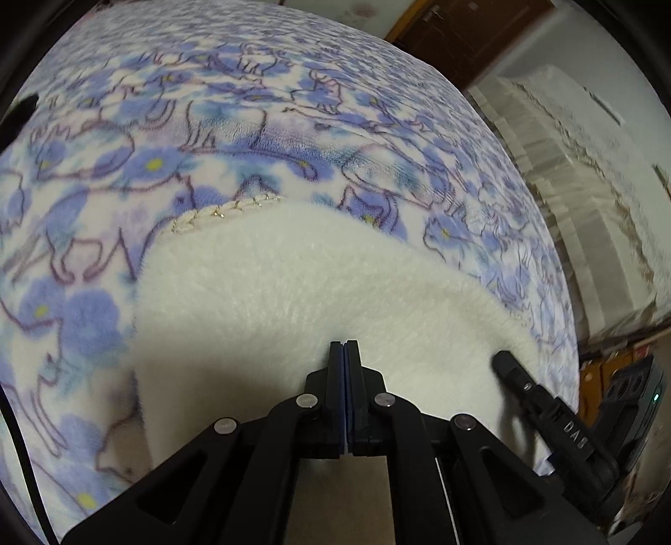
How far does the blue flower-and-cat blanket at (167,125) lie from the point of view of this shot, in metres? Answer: I'd say 0.125 m.
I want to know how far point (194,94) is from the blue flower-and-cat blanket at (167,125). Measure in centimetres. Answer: Roughly 5.2 cm in a straight line.
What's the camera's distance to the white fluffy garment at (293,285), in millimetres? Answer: Depth: 114 mm.
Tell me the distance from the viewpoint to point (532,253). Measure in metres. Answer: Approximately 0.312 m.
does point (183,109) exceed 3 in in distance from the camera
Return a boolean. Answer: True
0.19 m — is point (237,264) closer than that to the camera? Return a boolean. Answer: True
